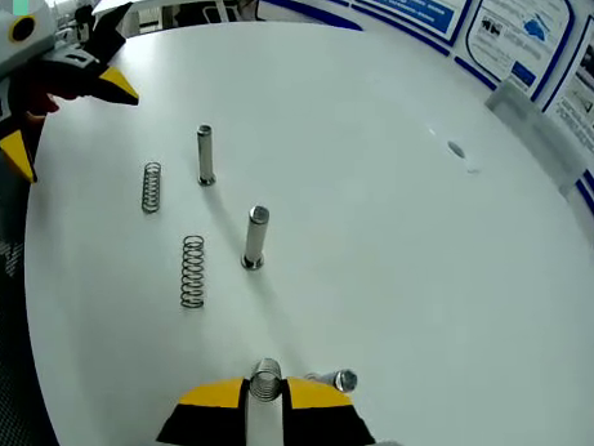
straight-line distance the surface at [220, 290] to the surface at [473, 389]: 233 mm
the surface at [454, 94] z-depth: 640 mm
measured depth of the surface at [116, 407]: 112 mm
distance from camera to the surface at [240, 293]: 181 mm
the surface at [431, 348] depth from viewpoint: 185 mm
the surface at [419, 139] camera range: 375 mm
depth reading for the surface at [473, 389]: 168 mm
